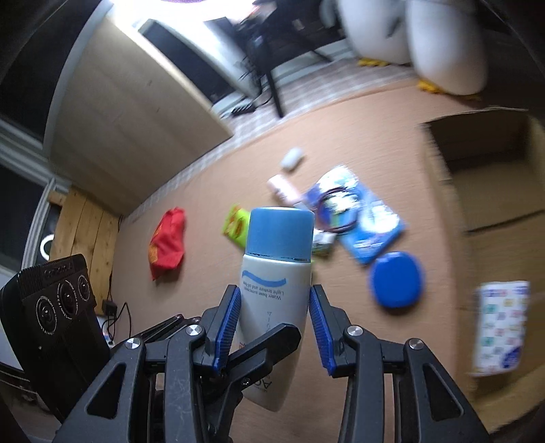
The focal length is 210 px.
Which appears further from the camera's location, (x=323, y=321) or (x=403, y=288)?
(x=403, y=288)

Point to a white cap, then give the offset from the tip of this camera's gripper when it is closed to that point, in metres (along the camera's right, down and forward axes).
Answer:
[292, 157], offset (0.024, -0.142, 0.140)

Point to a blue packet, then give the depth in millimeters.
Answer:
[368, 218], 195 millimeters

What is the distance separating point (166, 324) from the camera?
136 millimetres

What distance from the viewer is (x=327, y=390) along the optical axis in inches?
6.54

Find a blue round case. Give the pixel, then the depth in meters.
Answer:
(397, 283), 0.157 meters

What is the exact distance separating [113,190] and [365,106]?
2.368ft

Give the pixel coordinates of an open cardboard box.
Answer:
[494,170]

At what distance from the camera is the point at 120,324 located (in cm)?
46.5

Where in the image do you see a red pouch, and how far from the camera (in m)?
[169,242], 0.336 m

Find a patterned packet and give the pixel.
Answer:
(501, 324)

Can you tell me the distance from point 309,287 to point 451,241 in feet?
0.503

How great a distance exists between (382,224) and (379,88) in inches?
9.11

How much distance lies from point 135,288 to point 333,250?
497 millimetres

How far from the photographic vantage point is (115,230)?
0.670 metres

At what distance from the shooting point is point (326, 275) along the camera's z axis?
0.688 ft

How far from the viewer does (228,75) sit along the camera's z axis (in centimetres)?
34.7

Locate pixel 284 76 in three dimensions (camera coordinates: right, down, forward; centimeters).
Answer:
(2.6, -36.3, 37.8)

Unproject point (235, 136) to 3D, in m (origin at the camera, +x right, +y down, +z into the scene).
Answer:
(-0.077, -0.204, 0.390)

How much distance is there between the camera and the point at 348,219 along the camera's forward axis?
206 millimetres

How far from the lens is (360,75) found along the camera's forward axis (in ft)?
0.874

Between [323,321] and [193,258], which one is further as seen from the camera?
[193,258]

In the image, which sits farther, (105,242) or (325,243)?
(105,242)
